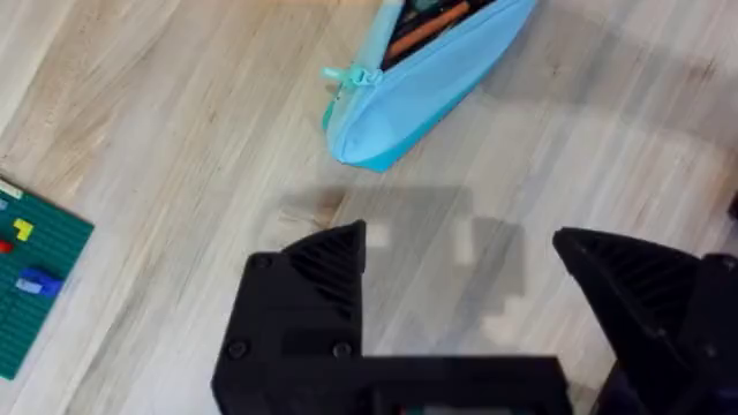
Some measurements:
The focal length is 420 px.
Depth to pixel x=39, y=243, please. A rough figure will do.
387 mm
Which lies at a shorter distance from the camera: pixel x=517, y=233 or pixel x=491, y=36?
pixel x=491, y=36
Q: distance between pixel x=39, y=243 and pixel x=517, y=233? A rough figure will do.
440 mm
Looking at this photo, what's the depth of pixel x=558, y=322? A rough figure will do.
381 mm
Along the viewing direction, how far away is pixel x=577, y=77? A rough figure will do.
399 mm
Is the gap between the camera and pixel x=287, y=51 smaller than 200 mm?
nope
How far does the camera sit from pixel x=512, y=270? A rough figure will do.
385 mm
